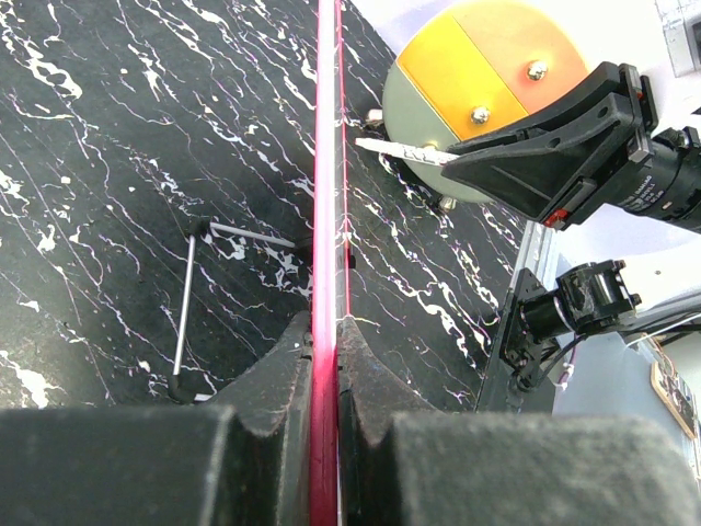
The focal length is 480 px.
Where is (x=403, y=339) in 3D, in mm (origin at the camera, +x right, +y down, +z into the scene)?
(57, 83, 517)

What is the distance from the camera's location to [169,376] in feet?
1.11

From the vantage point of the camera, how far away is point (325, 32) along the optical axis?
172 millimetres

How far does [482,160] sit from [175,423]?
0.34 m

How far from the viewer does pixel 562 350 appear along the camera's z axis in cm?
65.0

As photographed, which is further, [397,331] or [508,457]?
[397,331]

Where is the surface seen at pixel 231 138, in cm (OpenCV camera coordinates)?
(-12.0, -12.5, 47.4)

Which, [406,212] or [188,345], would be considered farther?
[406,212]

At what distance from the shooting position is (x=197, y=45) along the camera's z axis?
498 mm

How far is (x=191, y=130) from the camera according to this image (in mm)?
444

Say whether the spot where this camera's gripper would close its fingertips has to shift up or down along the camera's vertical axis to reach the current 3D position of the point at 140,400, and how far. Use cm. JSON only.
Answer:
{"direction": "down", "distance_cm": 7.6}

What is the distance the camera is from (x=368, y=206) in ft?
1.88

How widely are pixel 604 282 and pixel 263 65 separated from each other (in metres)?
0.49

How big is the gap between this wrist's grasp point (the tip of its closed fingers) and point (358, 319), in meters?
0.34

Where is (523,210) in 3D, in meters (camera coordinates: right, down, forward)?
(0.128, -0.039, 0.358)

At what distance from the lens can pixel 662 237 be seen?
32.99 inches

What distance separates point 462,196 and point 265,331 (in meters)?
0.35

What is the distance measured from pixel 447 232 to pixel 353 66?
276 millimetres

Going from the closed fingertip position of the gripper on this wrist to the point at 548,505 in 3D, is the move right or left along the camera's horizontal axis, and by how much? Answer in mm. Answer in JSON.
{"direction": "right", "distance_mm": 21}

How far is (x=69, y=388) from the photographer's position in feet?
0.96

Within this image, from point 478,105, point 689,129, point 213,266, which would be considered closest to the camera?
point 689,129

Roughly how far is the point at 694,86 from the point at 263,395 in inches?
11.76

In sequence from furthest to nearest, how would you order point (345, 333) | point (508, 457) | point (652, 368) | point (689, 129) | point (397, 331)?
point (652, 368) → point (397, 331) → point (689, 129) → point (345, 333) → point (508, 457)

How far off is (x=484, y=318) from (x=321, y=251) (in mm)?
549

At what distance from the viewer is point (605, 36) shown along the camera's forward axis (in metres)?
0.52

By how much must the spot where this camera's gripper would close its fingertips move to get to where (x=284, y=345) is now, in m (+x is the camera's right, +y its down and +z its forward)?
(-0.007, 0.000, -0.040)

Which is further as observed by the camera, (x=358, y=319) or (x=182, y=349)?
(x=358, y=319)
